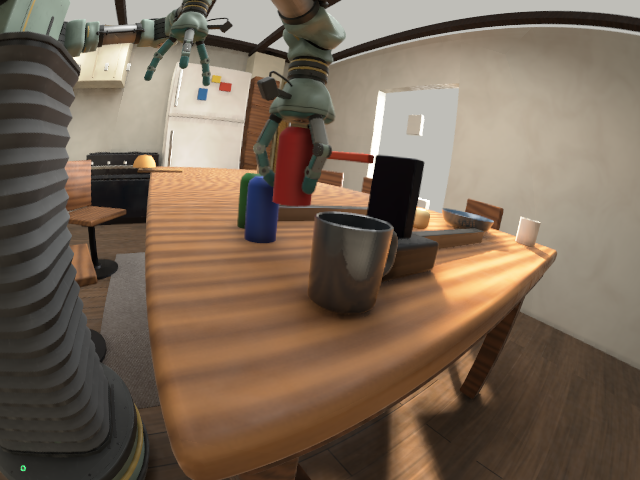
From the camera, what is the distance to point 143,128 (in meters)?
3.113

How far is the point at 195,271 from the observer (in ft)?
1.013

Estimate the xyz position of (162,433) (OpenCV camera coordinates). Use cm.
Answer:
(-55.7, 68.4, 68.7)

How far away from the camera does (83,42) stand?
0.384 m

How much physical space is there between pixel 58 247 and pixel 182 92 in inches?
128.73

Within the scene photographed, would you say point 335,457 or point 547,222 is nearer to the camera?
point 335,457

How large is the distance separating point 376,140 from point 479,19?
2059 millimetres

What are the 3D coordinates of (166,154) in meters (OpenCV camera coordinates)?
(-1.907, -1.062, 2.930)

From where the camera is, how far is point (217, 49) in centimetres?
329.1

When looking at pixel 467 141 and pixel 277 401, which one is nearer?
pixel 277 401

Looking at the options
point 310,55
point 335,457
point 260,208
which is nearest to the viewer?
point 310,55

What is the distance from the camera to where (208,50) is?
3.223 m

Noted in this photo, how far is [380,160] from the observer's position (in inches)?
16.46

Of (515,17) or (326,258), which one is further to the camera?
(515,17)

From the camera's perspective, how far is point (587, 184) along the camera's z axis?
141.3cm

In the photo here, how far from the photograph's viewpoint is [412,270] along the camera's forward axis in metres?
0.385

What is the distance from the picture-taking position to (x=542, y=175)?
5.741 feet

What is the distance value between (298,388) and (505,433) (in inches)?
50.03

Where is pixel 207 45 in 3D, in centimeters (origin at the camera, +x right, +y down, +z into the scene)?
(-170.3, -294.5, 318.2)

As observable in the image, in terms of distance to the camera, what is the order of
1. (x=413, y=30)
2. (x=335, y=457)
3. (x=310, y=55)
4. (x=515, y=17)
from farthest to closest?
(x=413, y=30)
(x=515, y=17)
(x=335, y=457)
(x=310, y=55)

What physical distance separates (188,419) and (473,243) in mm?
772

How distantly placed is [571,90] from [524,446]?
8.417 ft

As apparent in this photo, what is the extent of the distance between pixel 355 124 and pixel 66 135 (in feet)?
12.177
